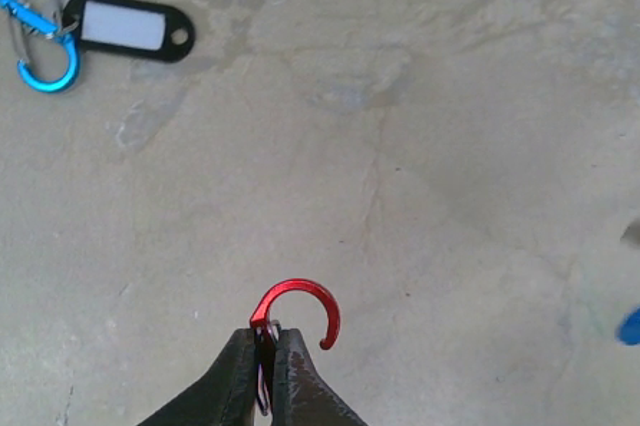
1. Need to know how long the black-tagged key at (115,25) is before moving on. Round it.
Around 5 cm.
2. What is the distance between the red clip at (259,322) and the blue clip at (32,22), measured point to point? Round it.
Around 15 cm.
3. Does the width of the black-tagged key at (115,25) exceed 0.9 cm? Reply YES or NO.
YES.
